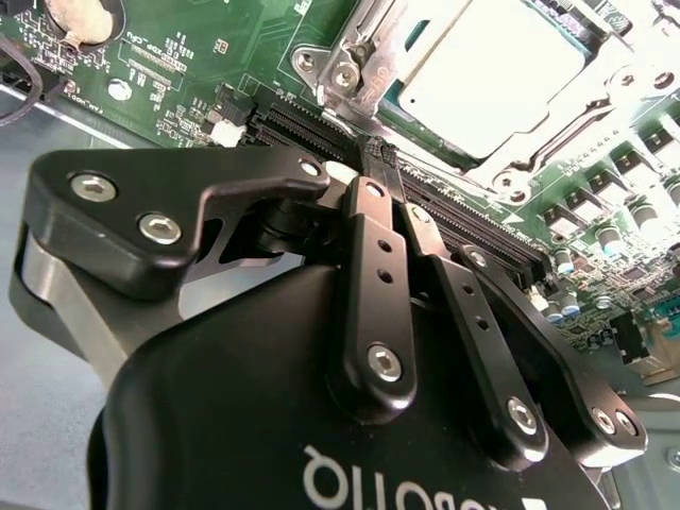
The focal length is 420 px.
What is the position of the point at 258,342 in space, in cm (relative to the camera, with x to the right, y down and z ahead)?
(-1.3, 1.5, 7.1)

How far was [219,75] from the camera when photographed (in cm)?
14.4

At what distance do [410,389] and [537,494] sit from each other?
3.0cm

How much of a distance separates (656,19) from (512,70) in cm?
3.9

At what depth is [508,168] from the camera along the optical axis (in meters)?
0.15

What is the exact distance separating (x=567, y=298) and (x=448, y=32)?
14.4 centimetres

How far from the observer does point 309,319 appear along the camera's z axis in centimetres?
8.1

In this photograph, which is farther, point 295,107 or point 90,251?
point 295,107

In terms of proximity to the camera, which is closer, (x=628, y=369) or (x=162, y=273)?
(x=162, y=273)

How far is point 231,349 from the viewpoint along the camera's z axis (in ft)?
0.22

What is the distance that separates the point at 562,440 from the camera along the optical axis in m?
0.09

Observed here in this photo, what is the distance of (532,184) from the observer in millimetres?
162

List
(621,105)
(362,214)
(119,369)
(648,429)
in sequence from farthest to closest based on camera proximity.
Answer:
(648,429), (621,105), (362,214), (119,369)

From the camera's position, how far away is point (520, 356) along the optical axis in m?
0.11

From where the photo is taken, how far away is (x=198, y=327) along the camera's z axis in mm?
68

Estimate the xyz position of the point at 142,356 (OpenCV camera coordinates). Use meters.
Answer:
(-0.028, 0.015, 0.061)

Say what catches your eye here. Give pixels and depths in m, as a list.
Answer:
- green motherboard [180, 64]: 0.143 m
- small silver-beige square cpu [491, 72]: 0.125 m

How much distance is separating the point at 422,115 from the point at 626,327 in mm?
160
